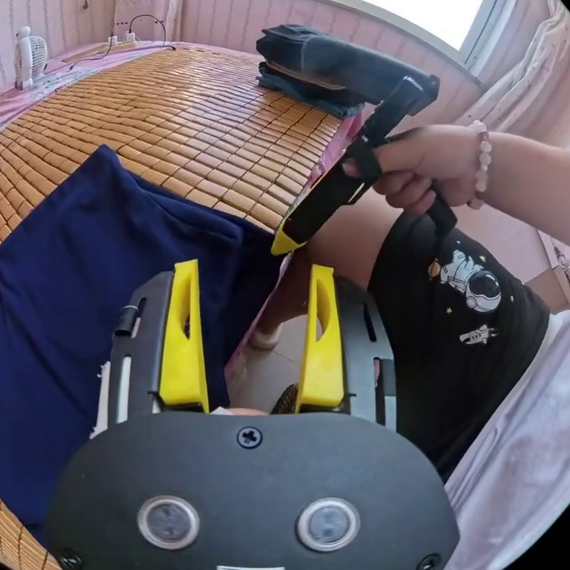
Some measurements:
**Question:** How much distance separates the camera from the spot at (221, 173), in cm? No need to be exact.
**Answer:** around 35 centimeters

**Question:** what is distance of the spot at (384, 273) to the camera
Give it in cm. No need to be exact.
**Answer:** around 31 centimeters

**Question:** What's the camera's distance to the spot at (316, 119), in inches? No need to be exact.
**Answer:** around 21 inches

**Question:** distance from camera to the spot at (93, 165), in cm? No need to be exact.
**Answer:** around 28 centimeters

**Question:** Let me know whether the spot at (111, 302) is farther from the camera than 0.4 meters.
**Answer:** no

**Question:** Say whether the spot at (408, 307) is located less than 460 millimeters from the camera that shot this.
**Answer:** yes

